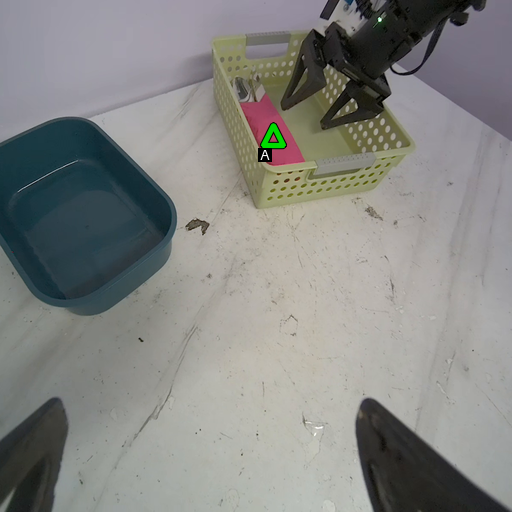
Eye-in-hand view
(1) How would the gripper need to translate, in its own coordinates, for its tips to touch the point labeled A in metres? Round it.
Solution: 0.10 m right / 0.04 m up / 0.42 m forward
